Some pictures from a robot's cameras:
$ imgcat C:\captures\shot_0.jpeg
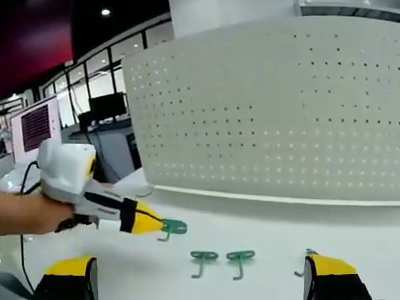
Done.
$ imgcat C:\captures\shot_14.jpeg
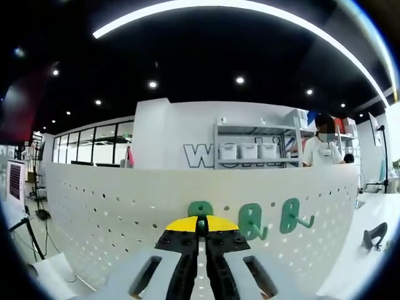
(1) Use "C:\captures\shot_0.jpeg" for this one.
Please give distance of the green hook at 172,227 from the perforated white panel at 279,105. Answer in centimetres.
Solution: 28.4 cm.
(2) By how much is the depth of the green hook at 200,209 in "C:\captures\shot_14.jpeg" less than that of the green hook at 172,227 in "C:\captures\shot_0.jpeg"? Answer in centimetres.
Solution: 17.4 cm.
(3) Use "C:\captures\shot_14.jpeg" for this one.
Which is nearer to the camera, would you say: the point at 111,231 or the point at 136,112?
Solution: The point at 111,231.
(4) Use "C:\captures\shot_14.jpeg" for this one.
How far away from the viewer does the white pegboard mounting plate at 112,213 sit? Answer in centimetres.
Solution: 13.1 cm.
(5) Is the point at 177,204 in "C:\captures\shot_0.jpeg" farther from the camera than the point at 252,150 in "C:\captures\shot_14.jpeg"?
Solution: No.
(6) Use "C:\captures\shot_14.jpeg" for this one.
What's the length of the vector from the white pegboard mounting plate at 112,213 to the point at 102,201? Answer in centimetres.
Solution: 2.2 cm.
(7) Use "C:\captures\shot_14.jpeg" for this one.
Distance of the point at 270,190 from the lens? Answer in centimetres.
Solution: 12.1 cm.
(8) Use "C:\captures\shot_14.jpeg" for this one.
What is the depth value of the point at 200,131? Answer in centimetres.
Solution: 258.0 cm.
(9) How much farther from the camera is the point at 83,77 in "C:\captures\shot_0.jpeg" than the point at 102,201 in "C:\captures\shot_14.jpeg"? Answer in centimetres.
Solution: 454.2 cm.
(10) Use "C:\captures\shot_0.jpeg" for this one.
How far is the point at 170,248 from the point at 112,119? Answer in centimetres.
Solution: 271.9 cm.
